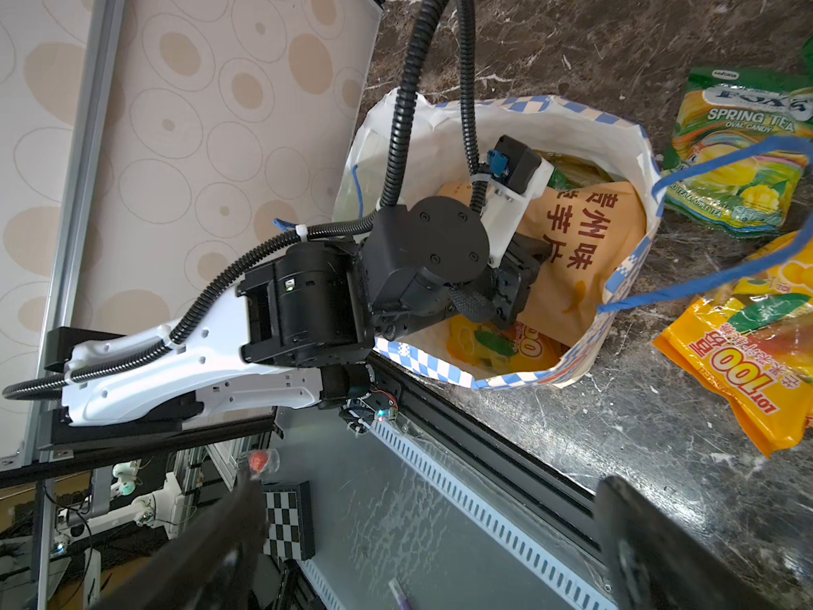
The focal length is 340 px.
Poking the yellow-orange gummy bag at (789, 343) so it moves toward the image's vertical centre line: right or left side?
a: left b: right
b
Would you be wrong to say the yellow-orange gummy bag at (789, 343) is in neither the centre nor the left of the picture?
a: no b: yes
a
